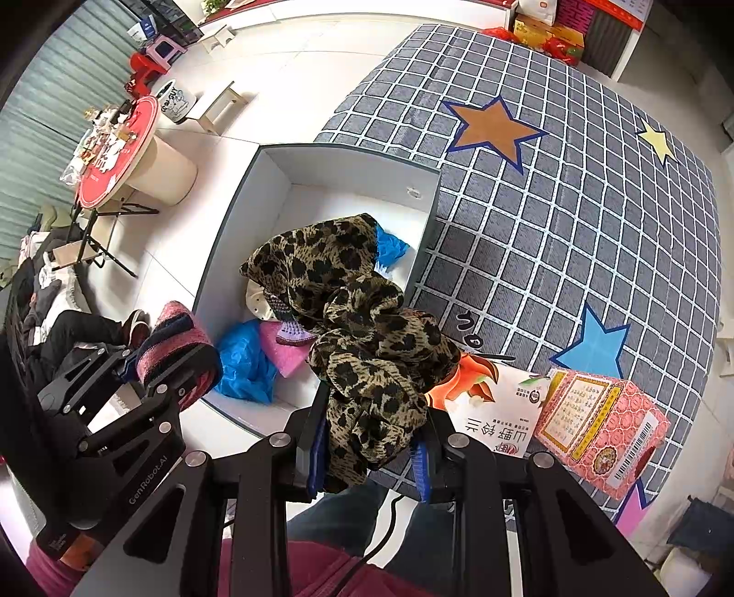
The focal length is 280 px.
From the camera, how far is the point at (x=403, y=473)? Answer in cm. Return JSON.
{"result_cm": 30.0}

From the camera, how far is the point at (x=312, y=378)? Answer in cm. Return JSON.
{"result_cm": 33.1}

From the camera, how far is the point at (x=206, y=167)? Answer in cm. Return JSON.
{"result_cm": 115.1}

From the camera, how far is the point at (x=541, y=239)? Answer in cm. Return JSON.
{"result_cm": 29.6}

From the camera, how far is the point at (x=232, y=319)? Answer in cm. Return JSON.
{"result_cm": 33.1}

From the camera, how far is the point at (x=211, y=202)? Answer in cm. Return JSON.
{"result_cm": 111.0}

